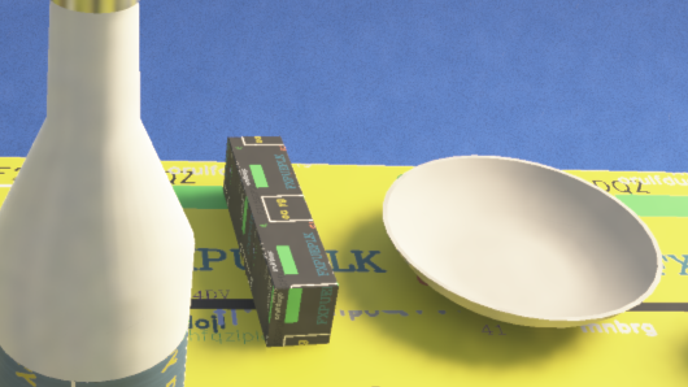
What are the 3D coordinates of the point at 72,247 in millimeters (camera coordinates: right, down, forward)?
(-92, 18, 355)

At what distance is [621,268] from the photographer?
2.359 ft

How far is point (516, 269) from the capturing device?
0.724 m

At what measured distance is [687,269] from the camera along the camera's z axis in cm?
75.8

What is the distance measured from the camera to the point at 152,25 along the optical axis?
2.902 m

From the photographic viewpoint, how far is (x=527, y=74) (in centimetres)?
294.0

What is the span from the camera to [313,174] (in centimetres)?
79.5

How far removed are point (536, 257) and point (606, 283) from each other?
50 mm

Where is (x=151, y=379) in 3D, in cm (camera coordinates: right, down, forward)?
(-7.2, 6.9, 39.3)

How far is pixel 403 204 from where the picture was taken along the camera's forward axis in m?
0.732

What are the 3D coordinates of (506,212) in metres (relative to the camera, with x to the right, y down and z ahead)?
(0.115, 0.013, 0.771)

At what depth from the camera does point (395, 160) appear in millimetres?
2473

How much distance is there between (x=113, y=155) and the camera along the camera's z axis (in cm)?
35.3
